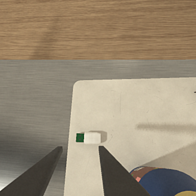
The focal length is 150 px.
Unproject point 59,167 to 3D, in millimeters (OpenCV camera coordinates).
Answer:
(-53, 95, 205)

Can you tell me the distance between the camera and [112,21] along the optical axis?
1251mm

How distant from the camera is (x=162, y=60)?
261 mm

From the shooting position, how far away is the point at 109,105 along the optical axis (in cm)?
23.5

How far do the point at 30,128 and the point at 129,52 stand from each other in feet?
3.35

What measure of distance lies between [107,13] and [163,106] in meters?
1.29

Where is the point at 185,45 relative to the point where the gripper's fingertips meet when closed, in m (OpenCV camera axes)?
(0.640, -0.421, 0.974)

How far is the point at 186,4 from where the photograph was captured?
49.71 inches

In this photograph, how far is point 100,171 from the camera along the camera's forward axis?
0.20 metres

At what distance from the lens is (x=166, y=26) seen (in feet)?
3.90

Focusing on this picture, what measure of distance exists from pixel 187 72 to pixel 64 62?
20.8 centimetres

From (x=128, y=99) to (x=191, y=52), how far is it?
1081mm

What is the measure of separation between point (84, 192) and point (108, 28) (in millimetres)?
1239

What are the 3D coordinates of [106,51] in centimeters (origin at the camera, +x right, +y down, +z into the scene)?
(6.2, -35.0, 113.7)

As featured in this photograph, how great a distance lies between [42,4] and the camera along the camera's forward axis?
1.41m

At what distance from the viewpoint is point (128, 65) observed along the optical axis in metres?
0.26

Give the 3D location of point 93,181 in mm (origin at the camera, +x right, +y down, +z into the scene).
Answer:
(-6, 109, 196)

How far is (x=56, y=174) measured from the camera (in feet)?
0.66

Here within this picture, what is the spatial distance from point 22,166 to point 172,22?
1.38 metres
